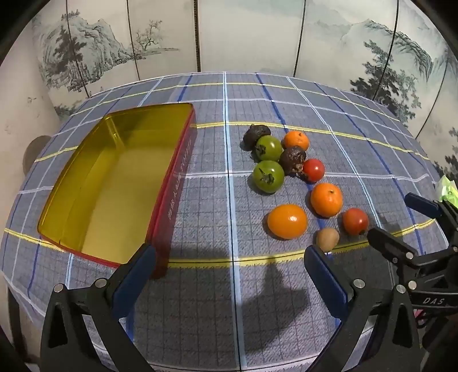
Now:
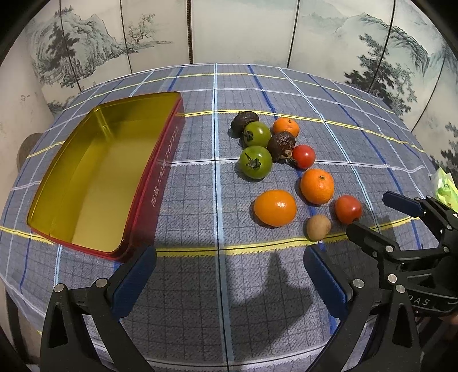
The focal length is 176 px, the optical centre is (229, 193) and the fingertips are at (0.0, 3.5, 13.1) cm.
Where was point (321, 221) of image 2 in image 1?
[330, 233]
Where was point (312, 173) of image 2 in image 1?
[322, 187]
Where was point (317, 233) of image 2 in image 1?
[326, 244]
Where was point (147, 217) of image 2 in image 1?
[163, 228]
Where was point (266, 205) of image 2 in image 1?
[279, 218]
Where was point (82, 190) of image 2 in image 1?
[92, 198]
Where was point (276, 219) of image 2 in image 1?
[288, 232]
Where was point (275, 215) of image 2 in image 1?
[287, 228]
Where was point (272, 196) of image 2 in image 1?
[284, 210]
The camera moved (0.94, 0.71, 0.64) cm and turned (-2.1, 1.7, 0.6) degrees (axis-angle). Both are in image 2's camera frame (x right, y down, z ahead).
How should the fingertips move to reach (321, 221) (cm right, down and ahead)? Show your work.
Same point in image 1: (330, 233)
Lens distortion: too large to triangulate
Depth by eye ≈ 15.1 cm
Right of the camera ≈ 8.8 cm
Down from the camera ≈ 2.6 cm
Offset = (right, down, depth) - fingertips = (8.8, 2.6, 15.1) - (0.0, 3.5, 13.1) = (8.8, -0.9, 2.0) cm
Between the fingers? no
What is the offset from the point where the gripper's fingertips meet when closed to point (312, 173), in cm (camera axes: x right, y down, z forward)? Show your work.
Same point in image 1: (322, 187)
Lens distortion: too large to triangulate
Depth by eye ≈ 17.0 cm
Right of the camera ≈ 8.8 cm
Down from the camera ≈ -2.1 cm
Offset = (right, down, depth) - fingertips = (8.8, -2.1, 17.0) - (0.0, 3.5, 13.1) = (8.8, -5.6, 3.9) cm
Between the fingers? no
